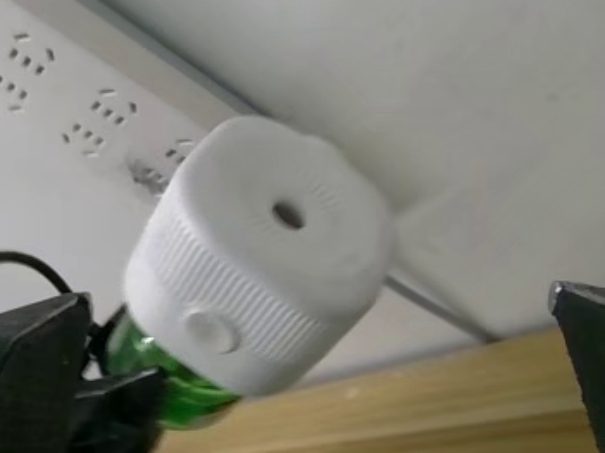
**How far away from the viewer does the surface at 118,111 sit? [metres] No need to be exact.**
0.35

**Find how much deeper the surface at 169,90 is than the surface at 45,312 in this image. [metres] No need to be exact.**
0.25

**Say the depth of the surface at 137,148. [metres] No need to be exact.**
0.36

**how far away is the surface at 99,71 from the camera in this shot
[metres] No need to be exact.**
0.33

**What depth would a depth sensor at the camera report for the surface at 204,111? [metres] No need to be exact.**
0.34

